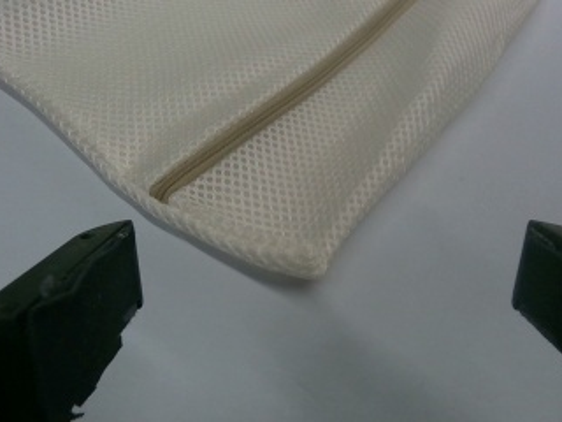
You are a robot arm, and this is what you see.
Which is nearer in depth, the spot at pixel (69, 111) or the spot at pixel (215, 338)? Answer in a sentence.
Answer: The spot at pixel (215, 338) is in front.
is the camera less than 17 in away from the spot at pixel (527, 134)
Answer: yes
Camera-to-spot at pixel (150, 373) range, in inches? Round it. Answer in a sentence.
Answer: It's roughly 5 in from the lens.
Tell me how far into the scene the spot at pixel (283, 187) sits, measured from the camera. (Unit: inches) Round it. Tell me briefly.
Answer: 7 in or so.
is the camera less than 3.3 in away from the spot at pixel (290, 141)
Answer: no
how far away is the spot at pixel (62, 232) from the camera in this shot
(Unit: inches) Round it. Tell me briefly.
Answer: 6 in from the camera.
